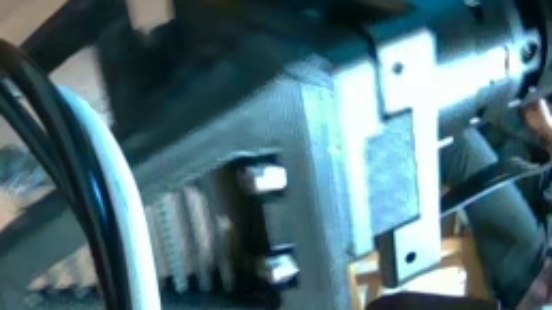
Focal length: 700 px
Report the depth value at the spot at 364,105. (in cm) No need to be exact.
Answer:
About 13 cm.
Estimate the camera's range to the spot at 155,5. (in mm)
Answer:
Roughly 458 mm from the viewpoint.
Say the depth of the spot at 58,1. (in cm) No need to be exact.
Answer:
36 cm or so.
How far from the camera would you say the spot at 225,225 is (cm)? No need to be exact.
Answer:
About 14 cm.
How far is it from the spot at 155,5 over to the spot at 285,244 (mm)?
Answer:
Looks like 351 mm.
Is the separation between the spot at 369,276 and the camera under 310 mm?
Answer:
yes
